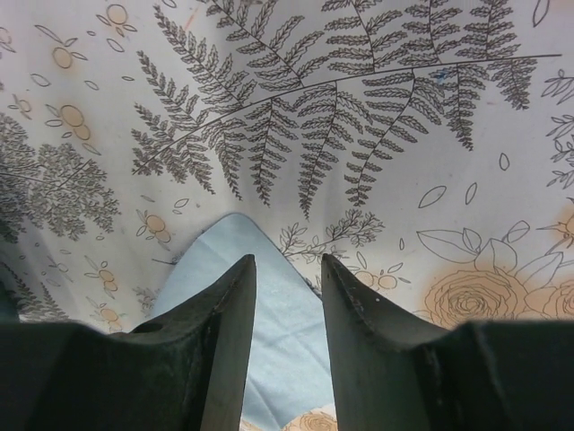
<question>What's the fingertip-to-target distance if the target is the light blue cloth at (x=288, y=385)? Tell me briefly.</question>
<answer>Measured at the fingertips, my distance to the light blue cloth at (x=288, y=385) is 110 mm.</answer>
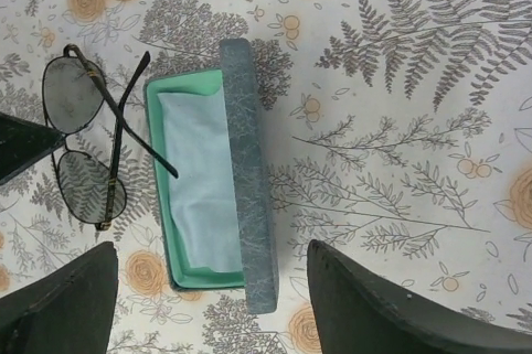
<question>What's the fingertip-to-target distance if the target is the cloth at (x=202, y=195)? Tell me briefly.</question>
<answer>Measured at the fingertips, my distance to the cloth at (x=202, y=195) is 193 mm.</answer>
